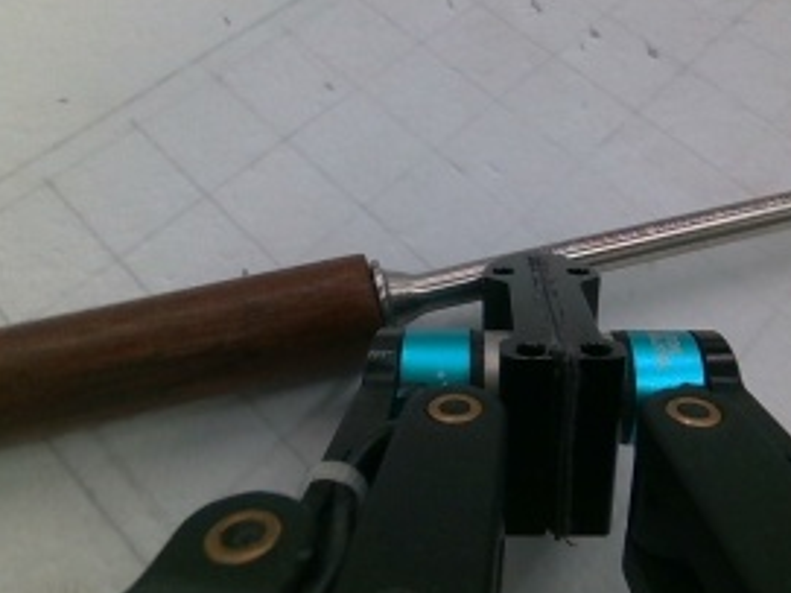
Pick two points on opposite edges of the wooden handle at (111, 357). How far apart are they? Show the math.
Actual size ≈ 1.7 cm
Edges: (102, 310), (123, 413)
Size in the image = √((123 − 102)² + (413 − 310)²) = 105 px
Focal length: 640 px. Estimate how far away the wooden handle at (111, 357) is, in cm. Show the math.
Distance = focal length × actual size / size in the image = 640 × 1.7 / 105 = 10.4 cm
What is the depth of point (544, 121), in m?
0.136
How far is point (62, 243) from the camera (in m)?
0.115
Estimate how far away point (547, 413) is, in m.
0.073
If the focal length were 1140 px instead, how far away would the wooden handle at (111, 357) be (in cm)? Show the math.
Distance = focal length × actual size / size in the image = 1140 × 1.7 / 105 = 18.5 cm
